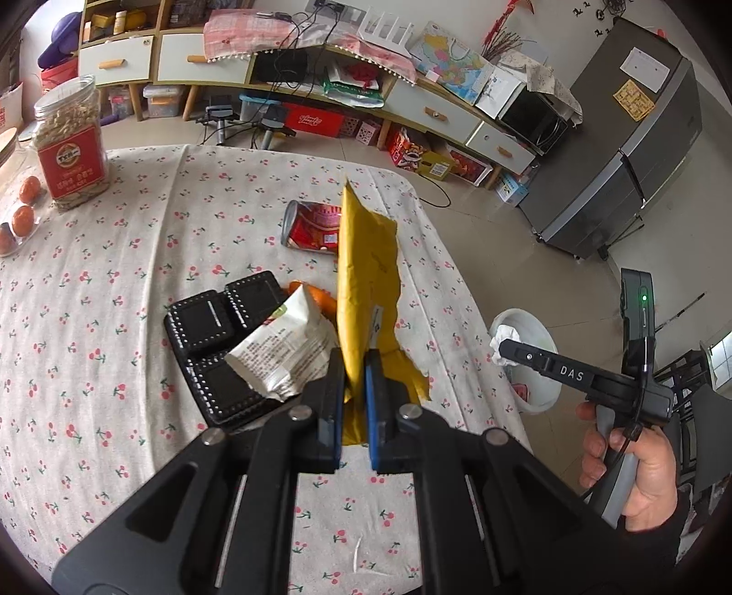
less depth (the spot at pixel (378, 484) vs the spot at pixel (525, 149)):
spot at pixel (378, 484)
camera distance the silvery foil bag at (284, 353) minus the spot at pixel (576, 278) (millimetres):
-1308
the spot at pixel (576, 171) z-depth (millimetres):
1129
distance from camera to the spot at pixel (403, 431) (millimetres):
71
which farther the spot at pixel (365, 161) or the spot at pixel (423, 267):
spot at pixel (365, 161)
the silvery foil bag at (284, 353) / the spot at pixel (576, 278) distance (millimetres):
2065
